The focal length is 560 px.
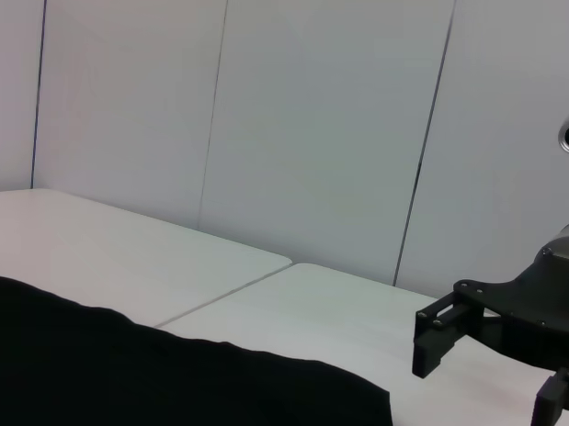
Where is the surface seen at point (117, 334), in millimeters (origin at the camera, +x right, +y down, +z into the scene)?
(-161, 117, 539)

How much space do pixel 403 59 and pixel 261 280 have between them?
0.386 metres

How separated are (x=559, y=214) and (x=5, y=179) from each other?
0.954m

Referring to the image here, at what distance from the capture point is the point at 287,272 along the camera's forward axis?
851mm

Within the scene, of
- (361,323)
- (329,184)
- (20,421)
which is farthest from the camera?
(329,184)

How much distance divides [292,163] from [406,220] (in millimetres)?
206

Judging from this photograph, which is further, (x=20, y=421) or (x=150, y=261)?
(x=150, y=261)

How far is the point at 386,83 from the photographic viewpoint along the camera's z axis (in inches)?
33.33

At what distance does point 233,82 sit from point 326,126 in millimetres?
181

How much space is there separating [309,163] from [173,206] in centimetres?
27.7

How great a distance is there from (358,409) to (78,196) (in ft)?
2.668

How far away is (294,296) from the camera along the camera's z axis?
2.461 feet

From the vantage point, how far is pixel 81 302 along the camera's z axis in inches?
24.02

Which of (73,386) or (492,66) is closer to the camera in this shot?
(73,386)

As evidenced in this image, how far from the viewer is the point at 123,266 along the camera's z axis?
0.747m

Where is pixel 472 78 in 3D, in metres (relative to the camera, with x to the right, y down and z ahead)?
(0.264, -0.190, 0.799)

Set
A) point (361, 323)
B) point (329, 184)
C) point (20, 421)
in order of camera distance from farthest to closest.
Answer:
1. point (329, 184)
2. point (361, 323)
3. point (20, 421)

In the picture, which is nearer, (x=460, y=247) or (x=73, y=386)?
(x=73, y=386)

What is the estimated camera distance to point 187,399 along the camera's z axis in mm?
446

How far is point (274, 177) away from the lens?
0.939m

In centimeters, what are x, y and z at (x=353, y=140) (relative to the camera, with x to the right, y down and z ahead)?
(10.8, -11.3, 87.8)

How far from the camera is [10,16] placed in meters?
1.006

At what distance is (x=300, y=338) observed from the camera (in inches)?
24.47
